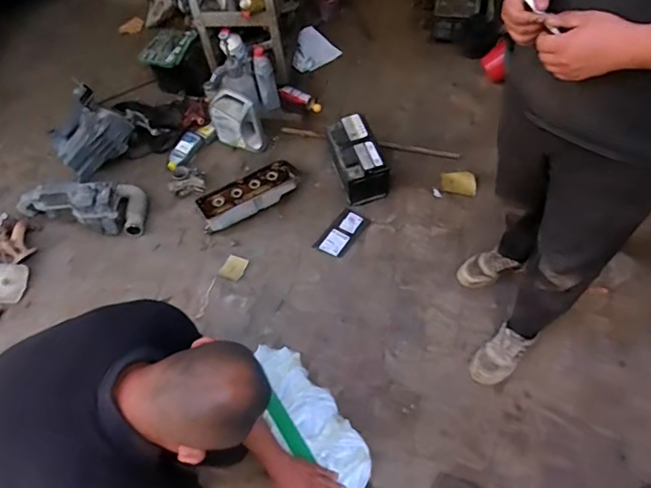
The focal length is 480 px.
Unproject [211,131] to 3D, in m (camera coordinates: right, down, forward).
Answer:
(-0.503, -0.497, 2.123)

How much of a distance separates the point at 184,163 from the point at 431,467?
4.750 ft

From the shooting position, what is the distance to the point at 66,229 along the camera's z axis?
1.85 m

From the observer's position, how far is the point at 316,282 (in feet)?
5.48

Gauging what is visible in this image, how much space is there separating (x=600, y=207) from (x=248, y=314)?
1.11 meters

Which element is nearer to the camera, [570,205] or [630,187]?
[630,187]

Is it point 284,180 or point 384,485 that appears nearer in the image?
point 384,485

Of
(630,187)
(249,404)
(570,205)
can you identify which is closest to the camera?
(249,404)

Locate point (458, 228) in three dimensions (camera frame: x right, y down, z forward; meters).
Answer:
(0.483, -0.056, 1.744)

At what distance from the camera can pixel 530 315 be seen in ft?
4.36

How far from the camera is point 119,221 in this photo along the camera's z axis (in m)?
1.83

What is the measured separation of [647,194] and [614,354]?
0.80 m

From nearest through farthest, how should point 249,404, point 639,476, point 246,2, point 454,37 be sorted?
1. point 249,404
2. point 639,476
3. point 246,2
4. point 454,37

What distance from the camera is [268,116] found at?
6.940ft

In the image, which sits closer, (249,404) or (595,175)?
(249,404)

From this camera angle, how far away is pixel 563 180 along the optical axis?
99.9 cm

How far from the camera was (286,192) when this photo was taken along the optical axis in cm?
187.1

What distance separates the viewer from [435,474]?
1.32 m

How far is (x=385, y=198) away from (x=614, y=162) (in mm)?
1055

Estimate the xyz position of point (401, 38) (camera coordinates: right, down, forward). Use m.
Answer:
(0.378, -1.028, 2.403)

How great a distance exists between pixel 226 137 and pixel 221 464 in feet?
4.25

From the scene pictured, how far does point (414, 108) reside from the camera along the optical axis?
2.08 m

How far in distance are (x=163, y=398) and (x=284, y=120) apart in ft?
5.14
